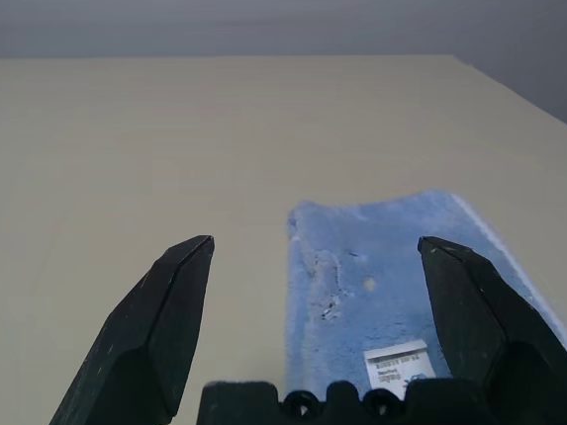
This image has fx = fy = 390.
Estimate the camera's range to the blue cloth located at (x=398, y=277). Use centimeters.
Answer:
19.5 cm
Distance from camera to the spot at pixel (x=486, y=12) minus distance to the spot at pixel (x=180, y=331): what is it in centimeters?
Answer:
77.8 cm
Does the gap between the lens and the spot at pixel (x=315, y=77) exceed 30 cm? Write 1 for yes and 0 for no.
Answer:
1
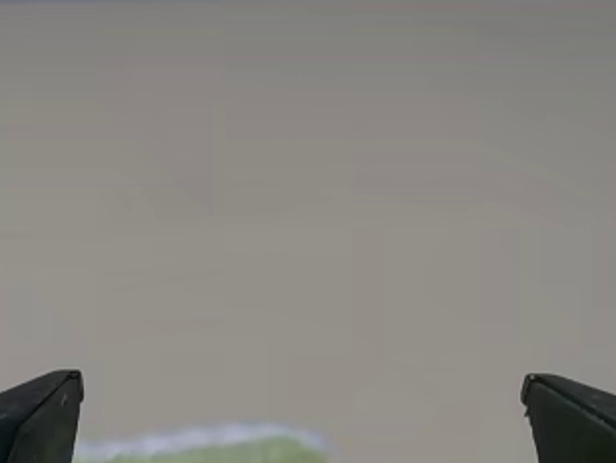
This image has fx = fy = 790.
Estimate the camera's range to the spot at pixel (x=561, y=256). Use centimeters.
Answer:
38.5 cm
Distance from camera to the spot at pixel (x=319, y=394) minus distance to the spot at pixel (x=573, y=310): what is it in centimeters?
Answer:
-5.9 cm
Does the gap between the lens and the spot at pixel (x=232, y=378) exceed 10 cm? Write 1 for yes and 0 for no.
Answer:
1
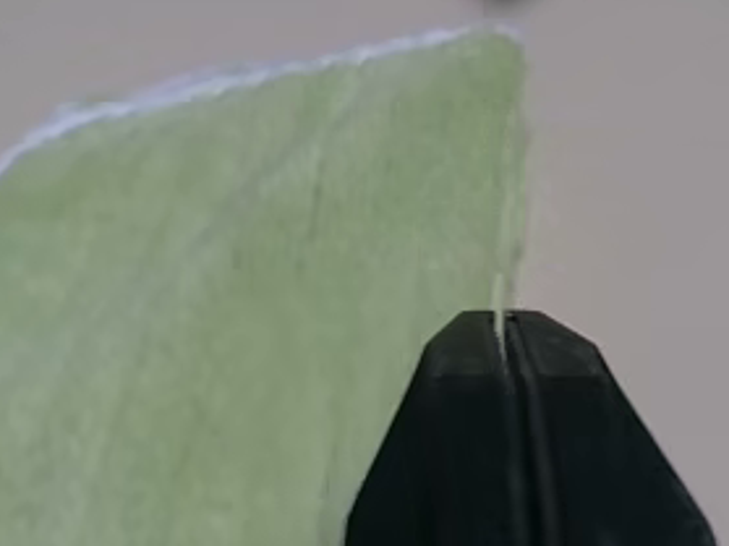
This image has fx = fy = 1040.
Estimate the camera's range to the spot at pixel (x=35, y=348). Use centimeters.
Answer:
23.0 cm
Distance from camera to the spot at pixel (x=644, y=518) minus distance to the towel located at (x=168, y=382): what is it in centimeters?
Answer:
-12.2 cm
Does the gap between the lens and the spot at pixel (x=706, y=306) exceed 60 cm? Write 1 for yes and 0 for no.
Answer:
0
